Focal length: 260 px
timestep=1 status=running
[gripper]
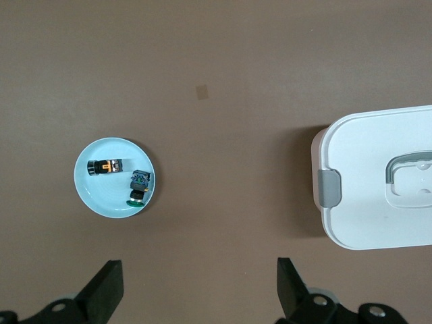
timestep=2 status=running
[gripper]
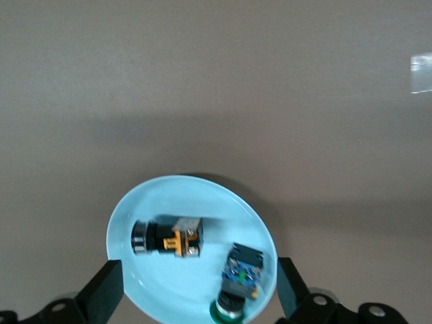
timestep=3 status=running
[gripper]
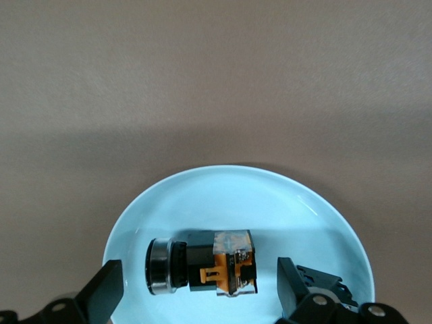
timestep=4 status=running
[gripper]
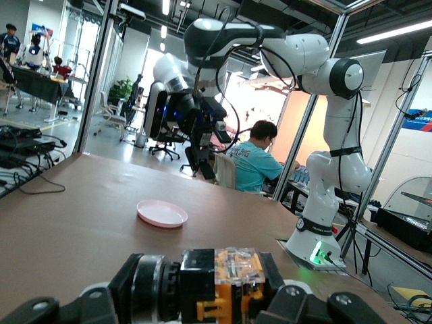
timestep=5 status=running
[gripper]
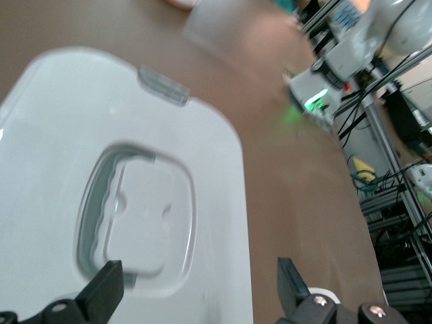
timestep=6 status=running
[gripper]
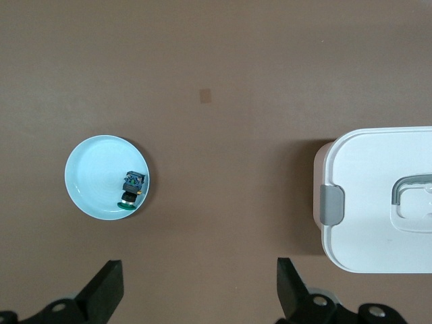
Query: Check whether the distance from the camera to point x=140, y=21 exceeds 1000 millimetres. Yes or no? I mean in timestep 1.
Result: No.
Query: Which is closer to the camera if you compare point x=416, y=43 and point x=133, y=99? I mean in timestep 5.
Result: Point x=133, y=99.
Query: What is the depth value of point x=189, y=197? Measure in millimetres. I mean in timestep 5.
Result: 275 millimetres.
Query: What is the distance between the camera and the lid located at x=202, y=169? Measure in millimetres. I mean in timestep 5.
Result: 305 millimetres.
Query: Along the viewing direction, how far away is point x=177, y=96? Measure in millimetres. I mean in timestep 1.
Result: 572 millimetres.
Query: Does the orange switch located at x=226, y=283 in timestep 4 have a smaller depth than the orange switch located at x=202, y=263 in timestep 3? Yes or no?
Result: Yes.
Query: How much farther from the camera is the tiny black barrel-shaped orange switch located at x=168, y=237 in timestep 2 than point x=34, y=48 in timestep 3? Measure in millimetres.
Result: 71 millimetres.
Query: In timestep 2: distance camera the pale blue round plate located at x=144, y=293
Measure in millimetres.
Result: 306 millimetres.
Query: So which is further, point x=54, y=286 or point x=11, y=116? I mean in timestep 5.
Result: Point x=11, y=116.
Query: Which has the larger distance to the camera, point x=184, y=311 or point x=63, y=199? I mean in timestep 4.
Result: Point x=63, y=199.
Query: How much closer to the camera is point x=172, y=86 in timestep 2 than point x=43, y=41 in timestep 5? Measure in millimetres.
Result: 168 millimetres.
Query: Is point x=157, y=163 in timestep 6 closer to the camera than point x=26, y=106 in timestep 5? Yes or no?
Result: No.
